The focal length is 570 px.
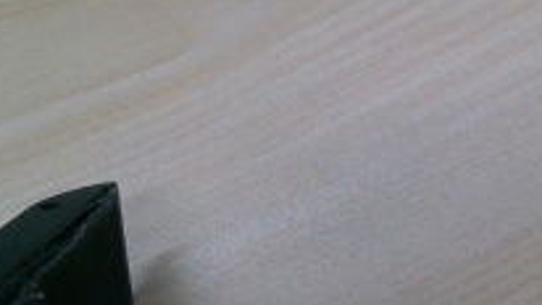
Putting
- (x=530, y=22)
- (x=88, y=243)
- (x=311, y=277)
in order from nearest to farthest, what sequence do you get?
(x=88, y=243) < (x=311, y=277) < (x=530, y=22)

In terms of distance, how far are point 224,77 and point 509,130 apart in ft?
0.20

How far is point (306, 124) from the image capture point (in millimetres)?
118

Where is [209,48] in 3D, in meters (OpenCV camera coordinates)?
(-0.013, -0.023, 0.130)

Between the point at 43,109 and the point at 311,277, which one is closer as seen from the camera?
the point at 311,277

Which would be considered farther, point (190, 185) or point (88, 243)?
point (190, 185)

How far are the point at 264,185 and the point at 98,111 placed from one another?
39 mm

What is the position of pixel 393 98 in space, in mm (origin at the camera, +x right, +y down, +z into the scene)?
(26, -11, 118)

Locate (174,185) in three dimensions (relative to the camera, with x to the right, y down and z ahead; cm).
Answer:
(-1.8, 0.7, 11.5)

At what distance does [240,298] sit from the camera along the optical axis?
0.10 m

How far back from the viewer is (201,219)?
0.11 meters

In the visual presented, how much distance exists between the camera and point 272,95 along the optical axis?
12.2 cm

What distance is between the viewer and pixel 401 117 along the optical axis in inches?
4.55

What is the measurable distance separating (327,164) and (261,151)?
0.01 m

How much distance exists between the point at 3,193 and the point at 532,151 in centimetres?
10.5

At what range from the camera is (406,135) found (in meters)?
0.11

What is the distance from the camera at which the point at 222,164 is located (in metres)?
0.12

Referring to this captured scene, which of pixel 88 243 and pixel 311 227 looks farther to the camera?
pixel 311 227

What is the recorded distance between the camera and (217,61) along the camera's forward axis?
0.419 feet

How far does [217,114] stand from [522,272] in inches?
2.67

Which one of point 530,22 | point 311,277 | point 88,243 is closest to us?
point 88,243

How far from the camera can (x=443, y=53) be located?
12.2cm
